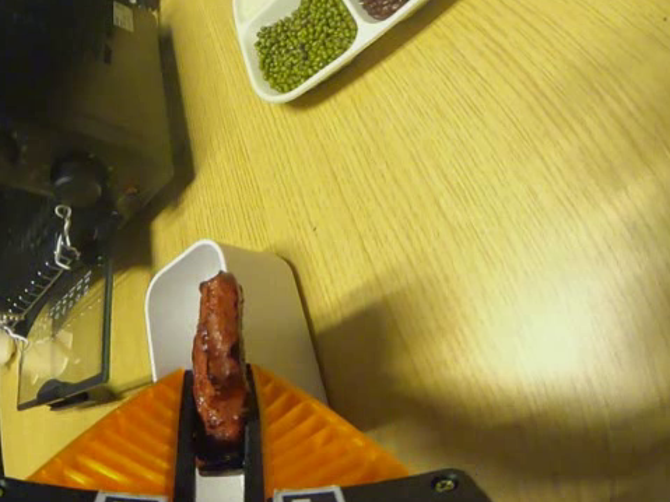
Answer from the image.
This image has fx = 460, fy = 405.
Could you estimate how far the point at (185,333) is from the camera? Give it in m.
0.216 m
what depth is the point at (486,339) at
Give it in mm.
151 mm
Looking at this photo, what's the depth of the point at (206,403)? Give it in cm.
10.5 cm
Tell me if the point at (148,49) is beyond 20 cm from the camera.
yes
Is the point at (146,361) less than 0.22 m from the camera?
no
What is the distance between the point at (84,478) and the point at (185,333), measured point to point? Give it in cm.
14.6 cm
